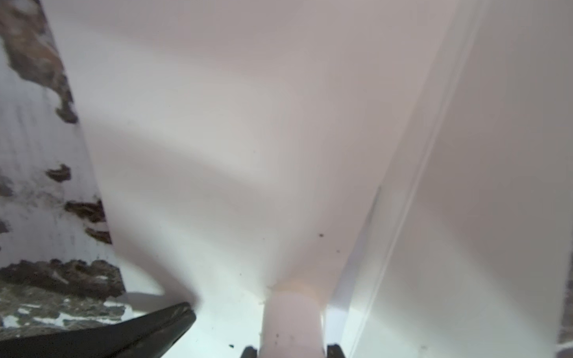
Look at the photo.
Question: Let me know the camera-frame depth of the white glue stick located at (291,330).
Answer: 8.5 cm

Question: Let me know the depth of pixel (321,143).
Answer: 9.1 cm

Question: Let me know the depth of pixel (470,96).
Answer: 8.4 cm

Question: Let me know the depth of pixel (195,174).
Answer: 9.6 cm

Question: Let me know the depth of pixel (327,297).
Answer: 12.3 cm

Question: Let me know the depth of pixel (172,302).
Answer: 12.6 cm

